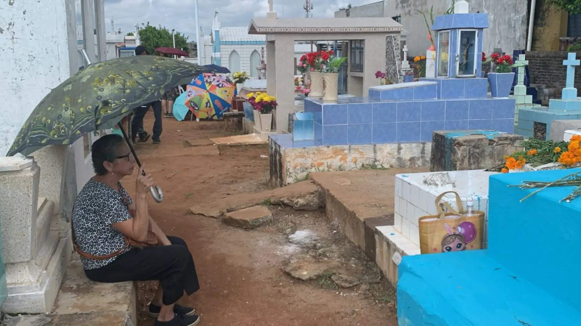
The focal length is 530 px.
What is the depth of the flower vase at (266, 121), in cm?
1110.2
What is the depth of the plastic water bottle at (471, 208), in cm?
325.6
